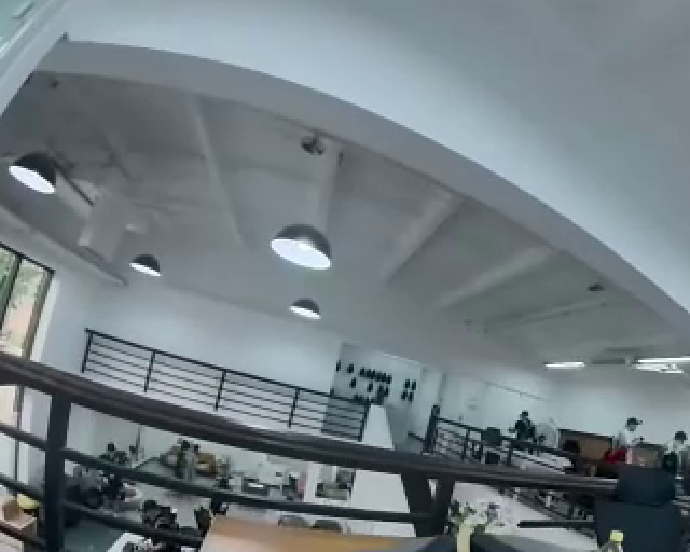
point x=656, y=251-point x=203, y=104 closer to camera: point x=656, y=251
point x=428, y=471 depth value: 0.98 m
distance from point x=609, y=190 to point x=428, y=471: 1.78 m
